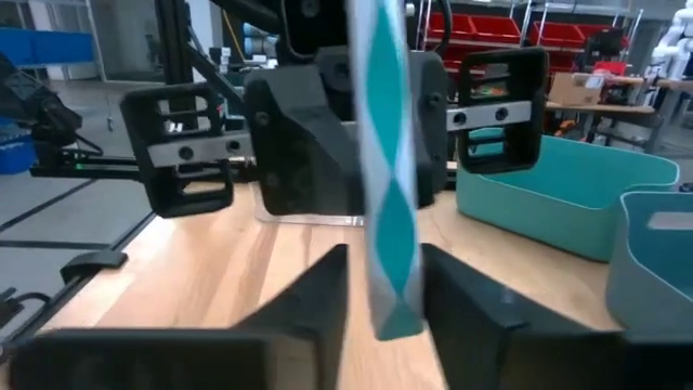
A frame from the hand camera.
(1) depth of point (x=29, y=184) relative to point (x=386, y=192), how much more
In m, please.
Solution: 2.63
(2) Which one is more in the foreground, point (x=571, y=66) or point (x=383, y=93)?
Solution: point (x=383, y=93)
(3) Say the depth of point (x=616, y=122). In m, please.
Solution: 3.38
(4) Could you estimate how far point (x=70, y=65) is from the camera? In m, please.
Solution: 3.36
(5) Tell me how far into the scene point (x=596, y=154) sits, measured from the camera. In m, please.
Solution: 0.55
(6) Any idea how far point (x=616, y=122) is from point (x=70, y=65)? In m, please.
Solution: 5.33
